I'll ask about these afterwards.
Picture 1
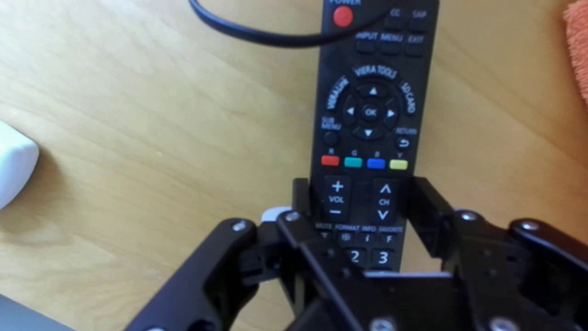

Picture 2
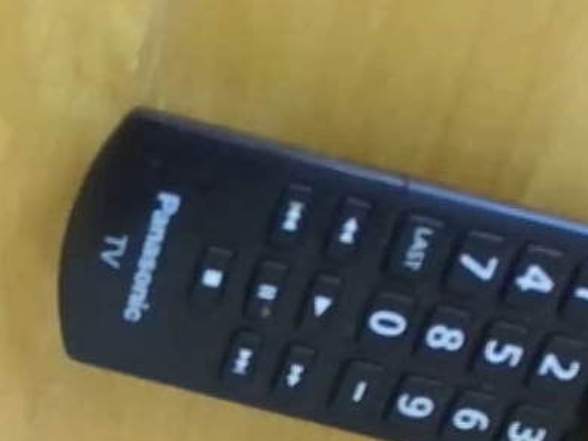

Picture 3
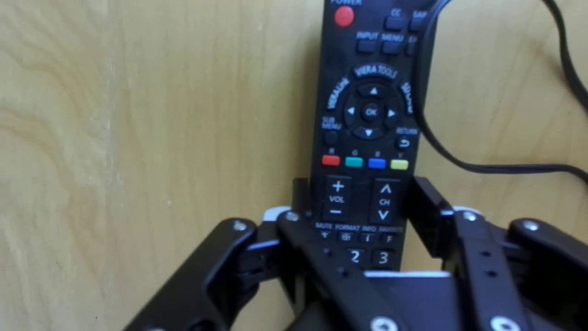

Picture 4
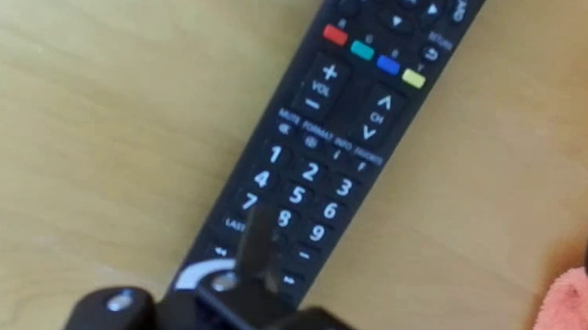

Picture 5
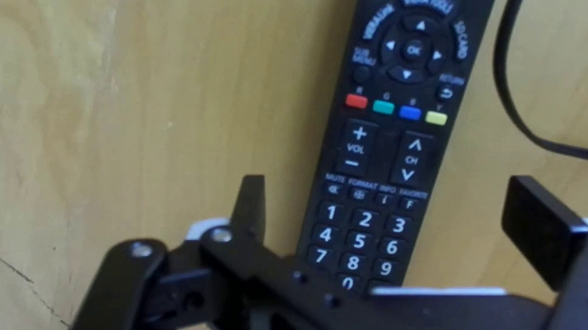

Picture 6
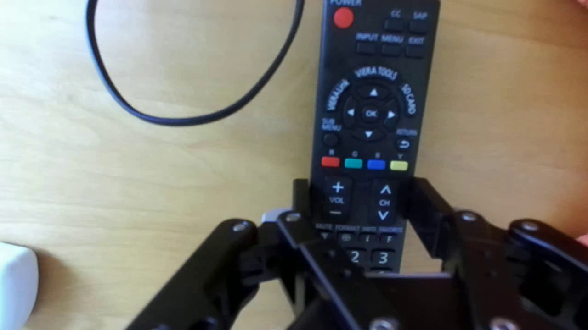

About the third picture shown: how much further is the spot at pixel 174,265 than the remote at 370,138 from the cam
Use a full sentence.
Relative to the camera, the spot at pixel 174,265 is deeper than the remote at 370,138 by 4.2 centimetres.
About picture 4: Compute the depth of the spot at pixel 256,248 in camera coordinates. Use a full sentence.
The camera sees the spot at pixel 256,248 at a depth of 13.1 centimetres.
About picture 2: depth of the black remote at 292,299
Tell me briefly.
The black remote at 292,299 sits 20.3 centimetres from the camera.
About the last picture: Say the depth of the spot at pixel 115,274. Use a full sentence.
The distance from the camera to the spot at pixel 115,274 is 20.3 centimetres.
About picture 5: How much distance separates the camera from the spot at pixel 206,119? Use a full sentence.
Looking through the camera, the spot at pixel 206,119 is about 19.9 centimetres away.
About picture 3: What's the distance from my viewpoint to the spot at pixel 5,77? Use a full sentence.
Relative to the camera, the spot at pixel 5,77 sits at a depth of 17.0 centimetres.
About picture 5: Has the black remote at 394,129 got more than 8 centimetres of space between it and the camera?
Yes
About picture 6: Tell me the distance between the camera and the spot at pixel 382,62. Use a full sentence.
The z-distance from the camera to the spot at pixel 382,62 is 14.4 centimetres.
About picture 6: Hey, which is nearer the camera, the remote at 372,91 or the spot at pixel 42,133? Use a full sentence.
Comparing how far the remote at 372,91 and the spot at pixel 42,133 are from the camera, the nearer is the remote at 372,91.
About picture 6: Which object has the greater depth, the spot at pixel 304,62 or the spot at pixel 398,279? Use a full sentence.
Of the spot at pixel 304,62 and the spot at pixel 398,279, the one farther from the camera is the spot at pixel 304,62.
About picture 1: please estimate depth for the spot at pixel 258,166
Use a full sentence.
The distance between the lens and the spot at pixel 258,166 is 20.0 centimetres.
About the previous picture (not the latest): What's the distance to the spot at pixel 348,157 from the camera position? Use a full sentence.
The depth at the spot at pixel 348,157 is 17.9 centimetres.
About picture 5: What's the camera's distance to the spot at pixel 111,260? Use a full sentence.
Looking through the camera, the spot at pixel 111,260 is about 10.6 centimetres away.
